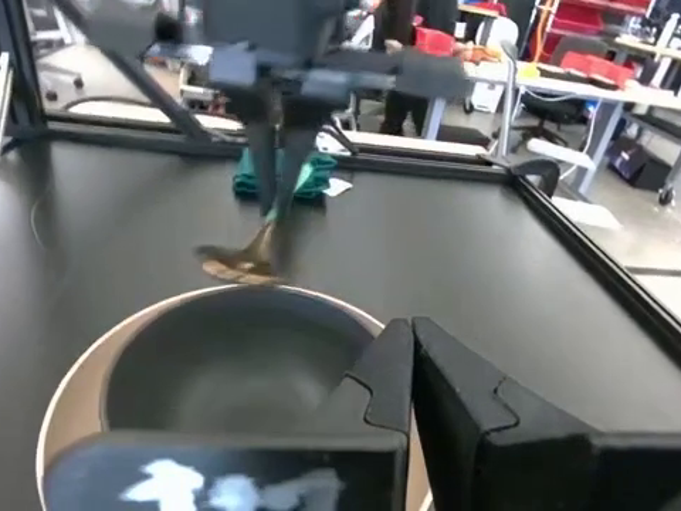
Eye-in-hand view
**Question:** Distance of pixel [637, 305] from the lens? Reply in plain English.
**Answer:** Its depth is about 1.6 feet.

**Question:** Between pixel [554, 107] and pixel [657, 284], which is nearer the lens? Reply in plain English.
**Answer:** Pixel [657, 284] is nearer the lens.

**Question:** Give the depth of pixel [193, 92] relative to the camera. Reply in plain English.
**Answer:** Pixel [193, 92] sits about 6.6 feet away.

